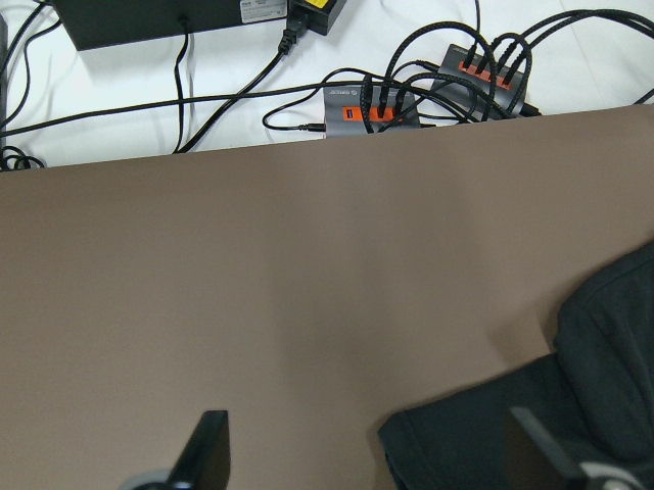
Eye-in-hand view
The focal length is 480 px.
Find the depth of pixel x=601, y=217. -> approximately 402 mm
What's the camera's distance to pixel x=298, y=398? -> approximately 315 mm
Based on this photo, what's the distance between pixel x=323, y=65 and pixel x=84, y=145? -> approximately 245 mm
